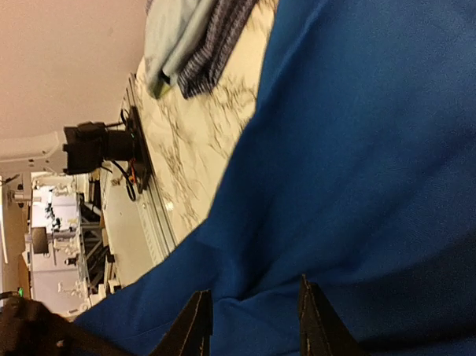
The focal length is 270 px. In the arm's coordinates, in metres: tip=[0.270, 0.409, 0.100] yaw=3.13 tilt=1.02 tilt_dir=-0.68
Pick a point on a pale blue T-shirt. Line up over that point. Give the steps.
Pale blue T-shirt: at (173, 26)
Going straight down, the gripper lands at: (337, 269)
Gap right in the picture ≈ -0.146 m
Gap up in the picture ≈ 0.209 m
Picture right, in the arm's axes = (cos(yaw), sin(yaw)) = (cos(3.13), sin(3.13)) = (-1.000, 0.012)
Picture up, in the arm's axes = (-sin(yaw), cos(yaw)) = (-0.012, -1.000)
Move = gap right × picture right + gap up × picture up = -0.146 × (-1.000, 0.012) + 0.209 × (-0.012, -1.000) = (0.143, -0.211) m
Goal = tip + move = (0.270, 0.409) + (0.143, -0.211) = (0.413, 0.198) m
Distance to move = √(0.143² + (-0.211)²) = 0.255 m
Lined up before the move (within 0.02 m)? 0.255 ≥ 0.02, so no
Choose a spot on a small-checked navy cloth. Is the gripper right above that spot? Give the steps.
Small-checked navy cloth: at (224, 18)
Going straight down, the gripper lands at: (337, 269)
Gap right in the picture ≈ -0.102 m
Gap up in the picture ≈ 0.204 m
Picture right, in the arm's axes = (cos(yaw), sin(yaw)) = (cos(3.13), sin(3.13)) = (-1.000, 0.012)
Picture up, in the arm's axes = (-sin(yaw), cos(yaw)) = (-0.012, -1.000)
Move = gap right × picture right + gap up × picture up = -0.102 × (-1.000, 0.012) + 0.204 × (-0.012, -1.000) = (0.100, -0.205) m
Goal = tip + move = (0.270, 0.409) + (0.100, -0.205) = (0.370, 0.204) m
Distance to move = √(0.100² + (-0.205)²) = 0.228 m
Lined up (within 0.02 m)? 0.228 ≥ 0.02, so no
